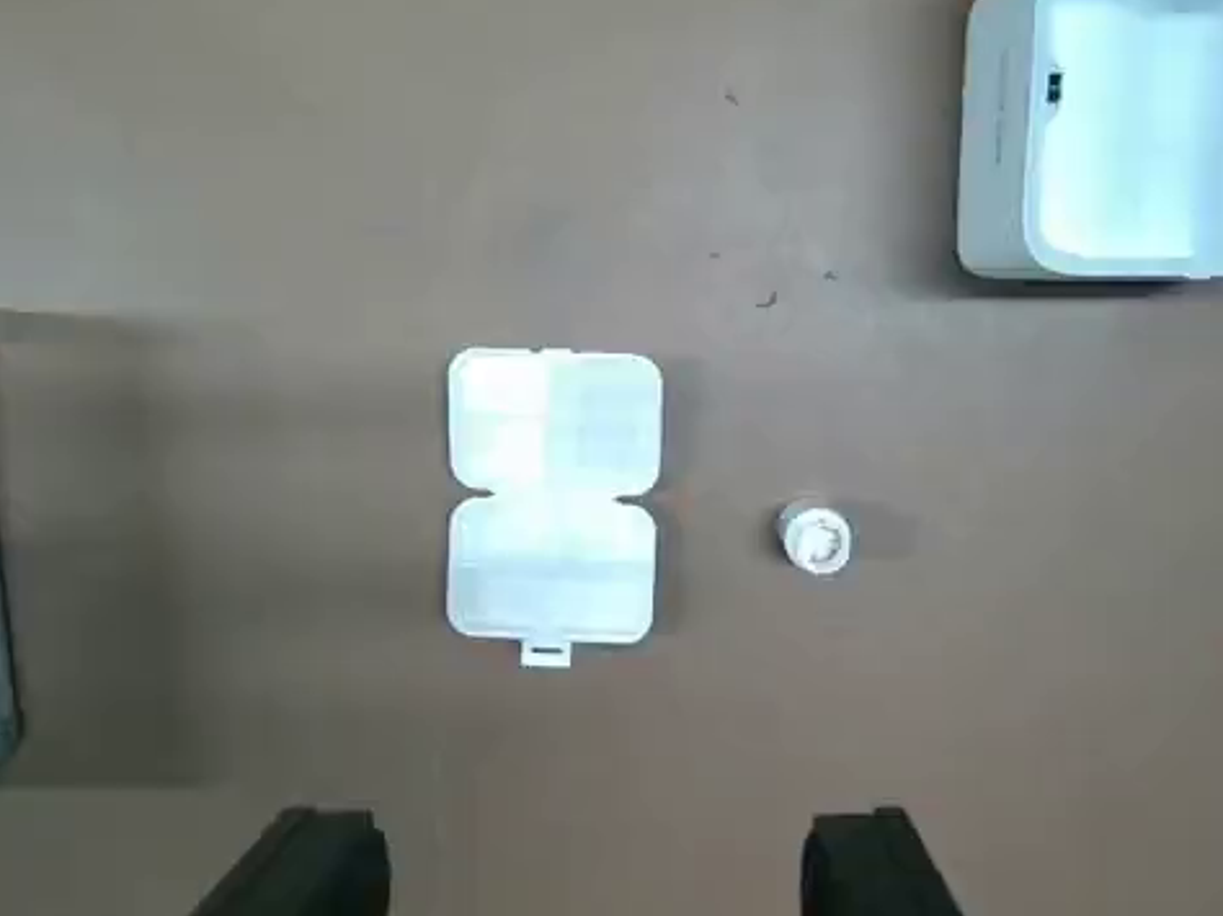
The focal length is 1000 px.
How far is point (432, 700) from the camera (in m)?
0.569
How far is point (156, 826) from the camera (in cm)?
58.3
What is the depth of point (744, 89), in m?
0.505
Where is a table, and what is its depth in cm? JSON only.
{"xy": [215, 145], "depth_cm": 50.9}
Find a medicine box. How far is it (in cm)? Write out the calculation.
Location: (556, 496)
Edges: (554, 349), (554, 664)
Size in pixels = 664 − 349 = 315 px
Real size ≈ 16.4 cm
Depth = focal length × real size ÷ size in pixels = 1000 × 16.4 ÷ 315 = 52.1 cm
